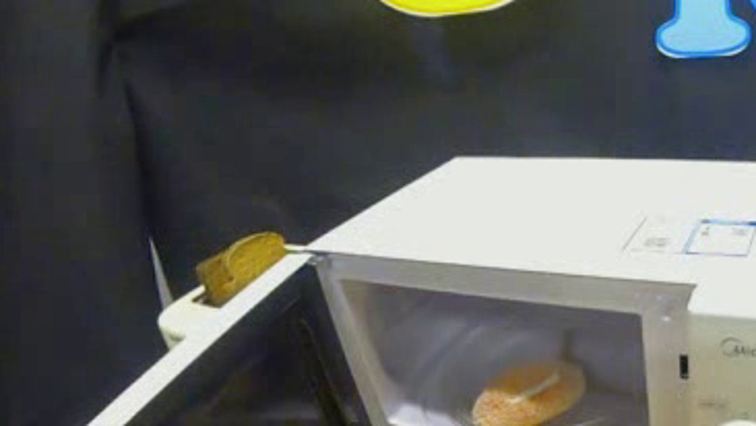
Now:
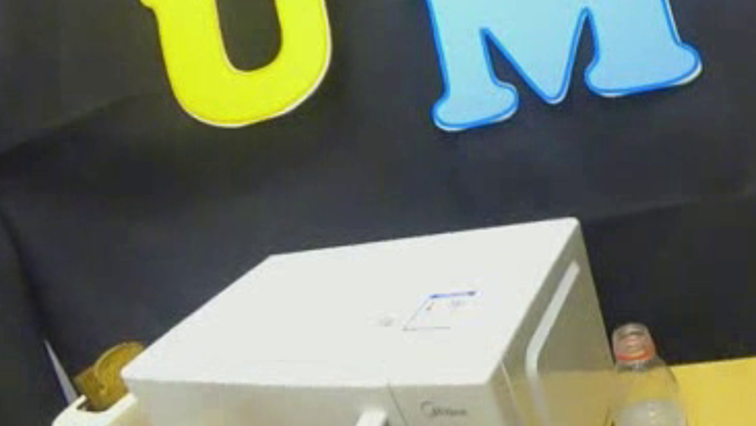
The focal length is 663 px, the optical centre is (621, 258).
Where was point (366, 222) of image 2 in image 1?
[560, 143]
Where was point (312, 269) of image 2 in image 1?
[527, 176]
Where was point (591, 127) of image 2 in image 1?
out of view
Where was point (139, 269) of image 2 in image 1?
[272, 163]
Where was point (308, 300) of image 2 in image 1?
[539, 208]
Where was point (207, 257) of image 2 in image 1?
[361, 154]
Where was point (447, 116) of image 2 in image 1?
[671, 42]
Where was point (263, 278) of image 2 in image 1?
[457, 178]
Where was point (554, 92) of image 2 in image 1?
out of view
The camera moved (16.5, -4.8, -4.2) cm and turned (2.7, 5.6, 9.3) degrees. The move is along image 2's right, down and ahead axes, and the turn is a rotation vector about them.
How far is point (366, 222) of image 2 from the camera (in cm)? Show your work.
In image 1: (560, 143)
Lens distortion: too large to triangulate
Depth ≈ 83.6 cm
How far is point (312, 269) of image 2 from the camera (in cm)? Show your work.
In image 1: (527, 176)
Lens distortion: too large to triangulate
Depth ≈ 66.7 cm
